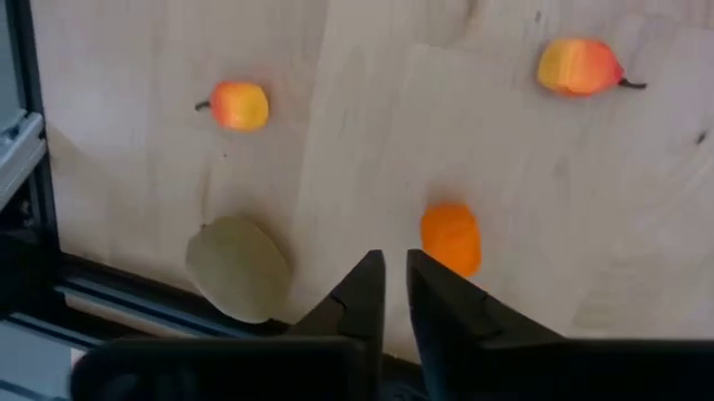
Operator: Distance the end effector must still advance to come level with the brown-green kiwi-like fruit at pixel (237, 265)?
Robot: 9.2 cm
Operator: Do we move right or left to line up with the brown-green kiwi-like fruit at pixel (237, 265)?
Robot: Left
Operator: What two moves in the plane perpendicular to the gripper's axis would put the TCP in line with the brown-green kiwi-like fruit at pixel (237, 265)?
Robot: Left: 8.3 cm and down: 5.5 cm
